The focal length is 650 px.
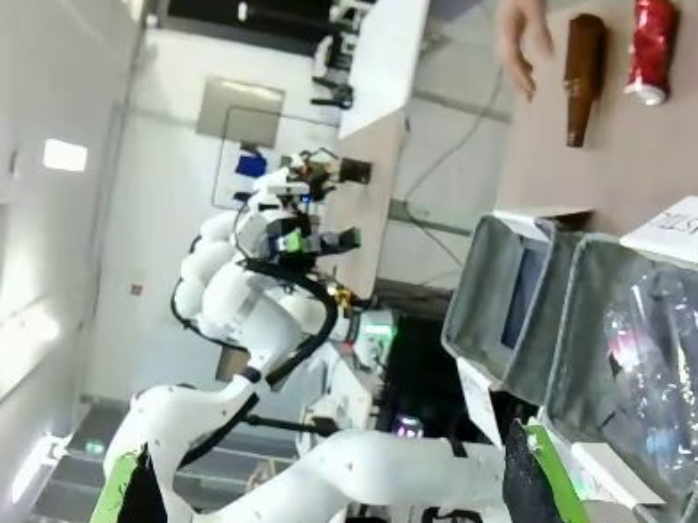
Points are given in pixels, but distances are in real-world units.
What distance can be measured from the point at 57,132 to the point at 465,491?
12.492 feet

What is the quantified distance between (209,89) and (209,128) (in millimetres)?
359

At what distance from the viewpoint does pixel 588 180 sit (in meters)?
0.858

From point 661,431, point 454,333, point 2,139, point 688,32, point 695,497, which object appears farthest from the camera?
point 2,139

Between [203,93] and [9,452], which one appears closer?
[9,452]

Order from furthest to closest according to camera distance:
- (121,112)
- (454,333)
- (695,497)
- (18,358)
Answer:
(121,112), (18,358), (454,333), (695,497)

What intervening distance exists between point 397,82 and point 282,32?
3942 mm

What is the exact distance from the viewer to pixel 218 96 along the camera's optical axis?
552.9 cm

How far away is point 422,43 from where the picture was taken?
1.890 metres

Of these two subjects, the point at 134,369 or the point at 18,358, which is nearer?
the point at 18,358

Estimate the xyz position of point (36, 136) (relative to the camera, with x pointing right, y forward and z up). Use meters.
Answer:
(-1.845, 3.514, 0.773)

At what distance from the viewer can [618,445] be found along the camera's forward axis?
2.114ft

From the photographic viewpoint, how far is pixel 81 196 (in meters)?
4.662

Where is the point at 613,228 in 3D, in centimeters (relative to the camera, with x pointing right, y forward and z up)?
(33.7, 78.2, 4.5)

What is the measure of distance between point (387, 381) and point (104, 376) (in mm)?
4117

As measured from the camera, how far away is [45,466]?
165.16 inches

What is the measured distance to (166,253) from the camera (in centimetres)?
544.3

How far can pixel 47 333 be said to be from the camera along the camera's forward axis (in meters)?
4.121

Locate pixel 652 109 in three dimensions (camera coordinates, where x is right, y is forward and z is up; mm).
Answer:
(373, 725, 189)

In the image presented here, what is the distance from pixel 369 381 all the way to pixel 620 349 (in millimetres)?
1423

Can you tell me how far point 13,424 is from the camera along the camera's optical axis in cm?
365.4

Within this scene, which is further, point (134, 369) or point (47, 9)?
point (134, 369)

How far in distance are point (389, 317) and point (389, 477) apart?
111.0cm
